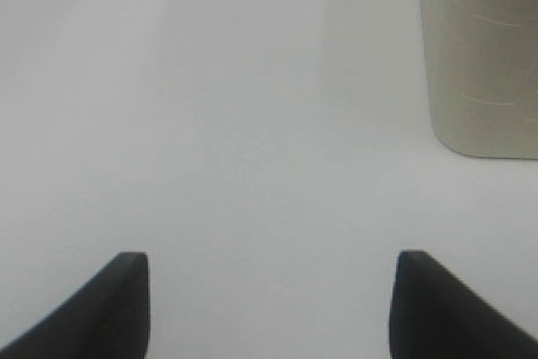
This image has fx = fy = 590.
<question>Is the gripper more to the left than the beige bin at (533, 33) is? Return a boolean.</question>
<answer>True</answer>
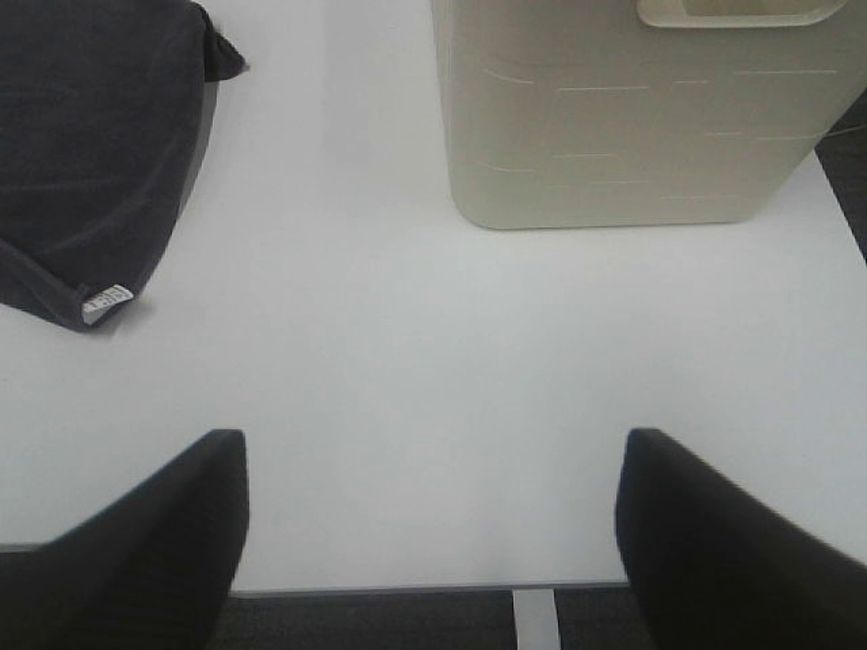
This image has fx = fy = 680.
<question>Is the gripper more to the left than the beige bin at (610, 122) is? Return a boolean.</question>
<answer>True</answer>
